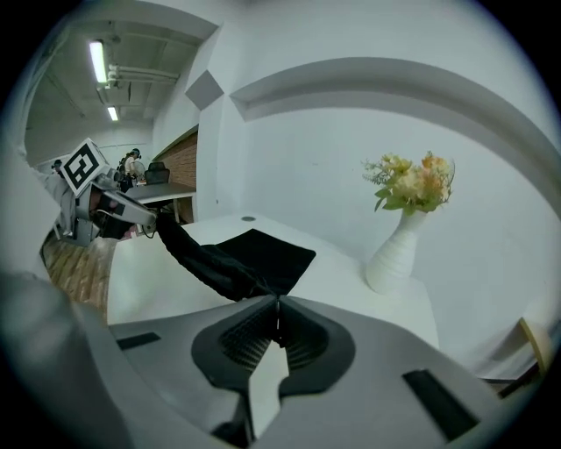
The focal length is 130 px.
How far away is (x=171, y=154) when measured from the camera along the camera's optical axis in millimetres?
1911

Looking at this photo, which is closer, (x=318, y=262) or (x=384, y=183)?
(x=384, y=183)

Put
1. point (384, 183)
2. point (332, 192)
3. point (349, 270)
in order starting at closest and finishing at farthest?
point (384, 183) → point (349, 270) → point (332, 192)

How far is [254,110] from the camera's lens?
69.6cm

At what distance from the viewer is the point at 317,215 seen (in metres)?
0.66

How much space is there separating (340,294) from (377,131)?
61.5 cm

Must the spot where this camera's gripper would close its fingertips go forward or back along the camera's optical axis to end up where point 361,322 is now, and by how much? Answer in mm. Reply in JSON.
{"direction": "back", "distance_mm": 48}

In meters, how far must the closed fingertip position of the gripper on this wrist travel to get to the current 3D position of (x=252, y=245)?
0.29

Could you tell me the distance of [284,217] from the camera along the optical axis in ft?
2.58

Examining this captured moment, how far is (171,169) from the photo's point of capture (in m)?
2.05

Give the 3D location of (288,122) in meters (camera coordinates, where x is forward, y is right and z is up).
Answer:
(0.603, 0.044, 0.574)

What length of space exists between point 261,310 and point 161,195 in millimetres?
1555

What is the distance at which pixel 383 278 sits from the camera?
0.24m

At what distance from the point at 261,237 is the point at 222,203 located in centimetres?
61.9

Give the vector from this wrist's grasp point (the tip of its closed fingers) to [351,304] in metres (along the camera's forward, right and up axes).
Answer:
(0.118, 0.147, -0.098)

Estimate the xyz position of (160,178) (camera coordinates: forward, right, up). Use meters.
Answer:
(1.912, -2.266, 0.951)

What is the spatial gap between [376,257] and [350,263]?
0.317 feet

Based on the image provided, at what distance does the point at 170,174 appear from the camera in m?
2.14

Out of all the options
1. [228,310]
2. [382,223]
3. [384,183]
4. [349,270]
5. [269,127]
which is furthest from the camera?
[269,127]

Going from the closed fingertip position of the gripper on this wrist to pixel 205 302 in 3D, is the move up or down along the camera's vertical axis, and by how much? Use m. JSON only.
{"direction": "down", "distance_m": 0.075}

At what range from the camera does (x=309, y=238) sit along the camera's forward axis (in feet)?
1.60

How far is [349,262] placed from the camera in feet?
1.19

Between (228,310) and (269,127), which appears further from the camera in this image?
(269,127)

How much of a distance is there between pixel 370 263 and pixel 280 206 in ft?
1.91

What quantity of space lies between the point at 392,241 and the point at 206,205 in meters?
1.13

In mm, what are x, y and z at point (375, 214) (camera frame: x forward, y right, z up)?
(497, 407, 61)

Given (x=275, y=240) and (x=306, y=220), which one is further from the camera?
(x=306, y=220)
